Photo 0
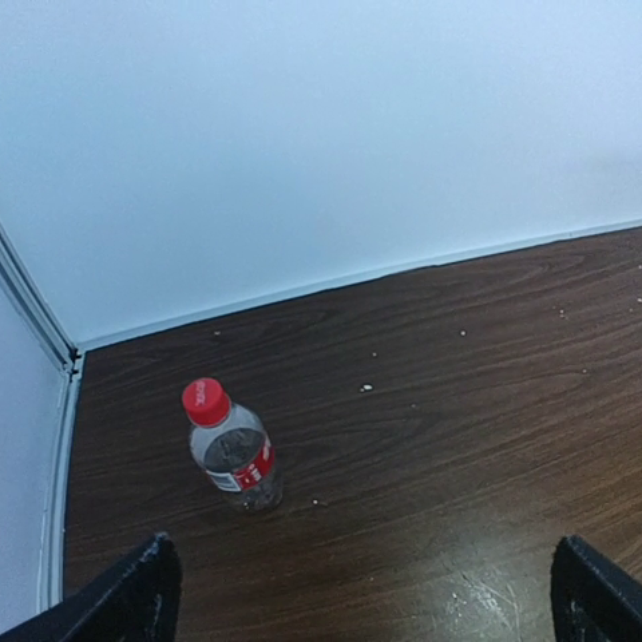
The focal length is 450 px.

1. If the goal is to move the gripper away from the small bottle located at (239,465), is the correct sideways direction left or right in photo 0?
Right
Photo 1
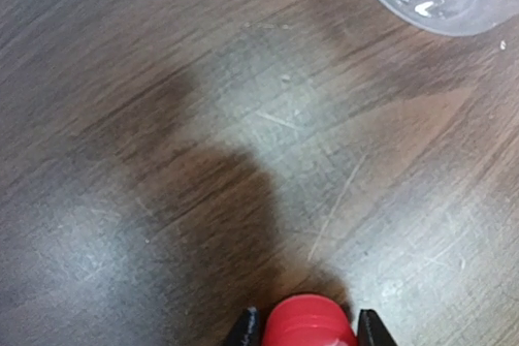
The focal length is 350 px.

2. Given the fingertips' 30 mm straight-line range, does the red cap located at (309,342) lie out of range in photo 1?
Nope
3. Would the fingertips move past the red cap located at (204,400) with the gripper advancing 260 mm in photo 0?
Yep
